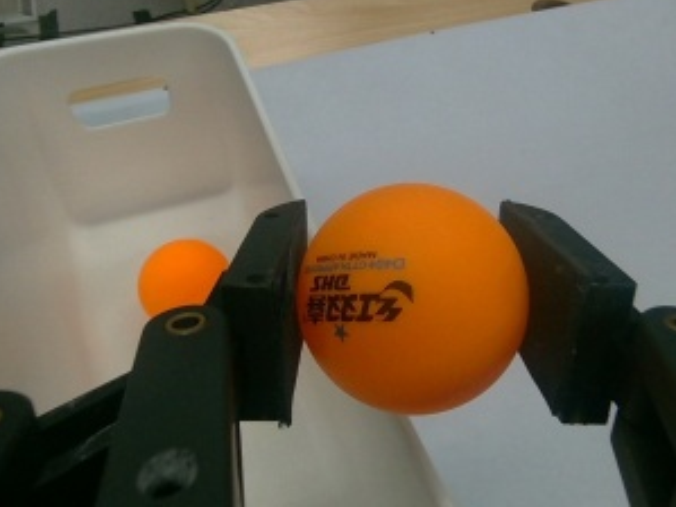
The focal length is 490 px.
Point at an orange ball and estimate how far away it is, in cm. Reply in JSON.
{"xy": [414, 290], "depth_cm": 7.9}
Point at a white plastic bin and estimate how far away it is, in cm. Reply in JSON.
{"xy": [100, 173], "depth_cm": 23.5}
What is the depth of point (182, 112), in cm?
22.9
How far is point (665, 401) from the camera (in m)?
0.06
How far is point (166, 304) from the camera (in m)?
0.20
